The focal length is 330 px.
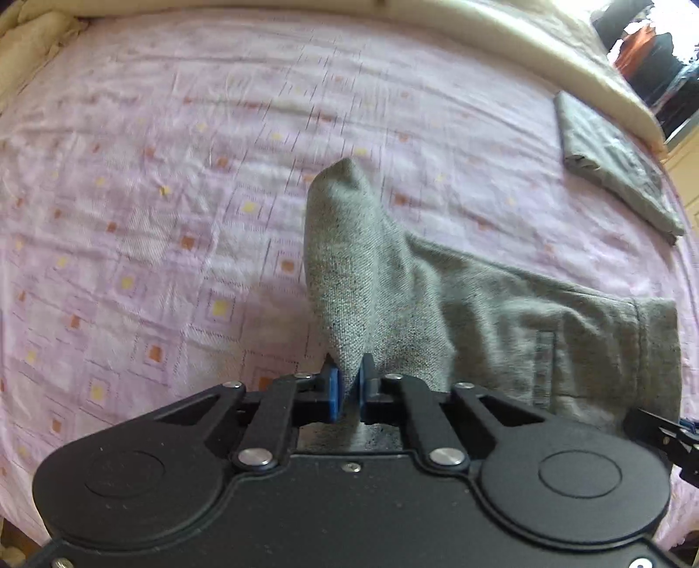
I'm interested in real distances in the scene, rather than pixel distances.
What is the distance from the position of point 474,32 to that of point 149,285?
0.667 m

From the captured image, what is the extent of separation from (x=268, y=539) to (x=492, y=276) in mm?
229

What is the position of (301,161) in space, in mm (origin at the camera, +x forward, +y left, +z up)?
(278, 46, 114)

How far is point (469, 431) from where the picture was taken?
3.10 inches

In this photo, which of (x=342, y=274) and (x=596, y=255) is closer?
(x=342, y=274)

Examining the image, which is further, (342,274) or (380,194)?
(380,194)

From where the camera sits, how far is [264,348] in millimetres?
207

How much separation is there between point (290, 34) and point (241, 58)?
10.5 cm

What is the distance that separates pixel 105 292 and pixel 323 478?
237 millimetres

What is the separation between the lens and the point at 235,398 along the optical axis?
0.296 ft

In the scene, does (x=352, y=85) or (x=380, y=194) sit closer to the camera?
(x=380, y=194)

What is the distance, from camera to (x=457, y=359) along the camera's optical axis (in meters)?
0.204

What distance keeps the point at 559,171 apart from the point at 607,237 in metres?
0.108

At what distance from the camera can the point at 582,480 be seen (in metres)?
0.045

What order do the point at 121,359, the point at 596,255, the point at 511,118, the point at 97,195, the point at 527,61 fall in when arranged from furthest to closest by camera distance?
the point at 527,61, the point at 511,118, the point at 596,255, the point at 97,195, the point at 121,359

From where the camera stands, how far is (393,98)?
34.2cm

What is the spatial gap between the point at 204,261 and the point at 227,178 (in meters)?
0.081

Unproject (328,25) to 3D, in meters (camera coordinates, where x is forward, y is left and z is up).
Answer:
(0.413, 0.039, 0.435)

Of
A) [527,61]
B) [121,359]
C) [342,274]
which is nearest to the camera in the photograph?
[342,274]

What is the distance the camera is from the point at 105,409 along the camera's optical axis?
170 mm

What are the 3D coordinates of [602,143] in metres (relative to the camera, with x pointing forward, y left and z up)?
(0.385, -0.414, 0.241)

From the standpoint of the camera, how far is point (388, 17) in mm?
449

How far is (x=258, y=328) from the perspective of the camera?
0.211 m
